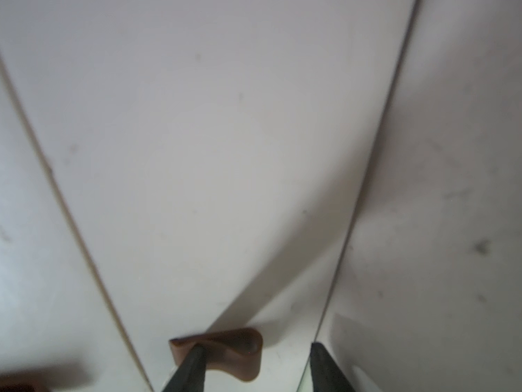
Query: For a straight-on approach to the lowest handle at x=239, y=352, what lateral and vertical repositioning does the gripper need first?
Result: 0.3 inches to the left, 0.1 inches up.
Query: The lowest handle at x=239, y=352 is how far from the camera?
Result: 3.7 inches.
